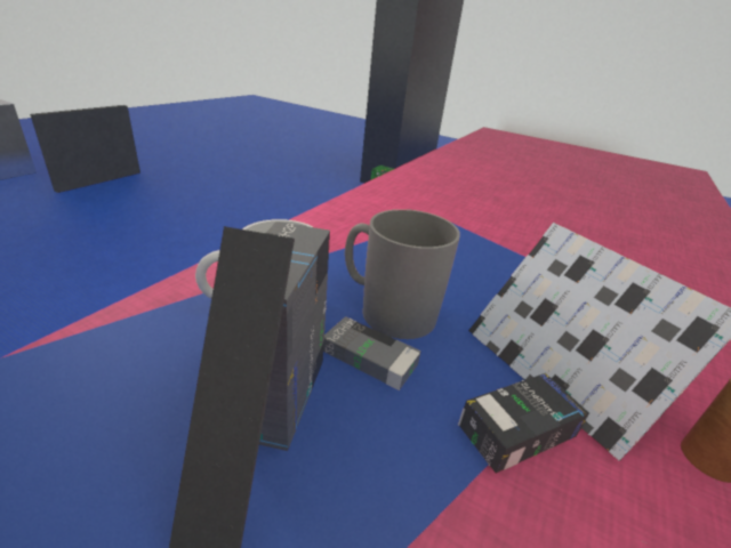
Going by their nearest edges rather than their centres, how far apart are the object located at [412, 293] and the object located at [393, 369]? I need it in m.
0.019
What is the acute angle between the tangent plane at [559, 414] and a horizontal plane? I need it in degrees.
0
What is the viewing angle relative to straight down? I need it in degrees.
59
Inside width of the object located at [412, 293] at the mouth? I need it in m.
0.085
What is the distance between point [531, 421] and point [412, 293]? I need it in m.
0.150
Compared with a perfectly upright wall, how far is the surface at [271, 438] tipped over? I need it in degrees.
0
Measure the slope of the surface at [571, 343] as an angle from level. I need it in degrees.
54
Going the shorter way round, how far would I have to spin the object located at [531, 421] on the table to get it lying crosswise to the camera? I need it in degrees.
25
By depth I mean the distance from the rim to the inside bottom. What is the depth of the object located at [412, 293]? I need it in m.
0.108
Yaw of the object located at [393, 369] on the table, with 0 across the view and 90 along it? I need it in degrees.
31
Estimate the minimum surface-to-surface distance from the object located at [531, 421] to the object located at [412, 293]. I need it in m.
0.106
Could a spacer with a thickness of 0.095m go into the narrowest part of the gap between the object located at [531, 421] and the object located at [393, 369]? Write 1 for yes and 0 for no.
0
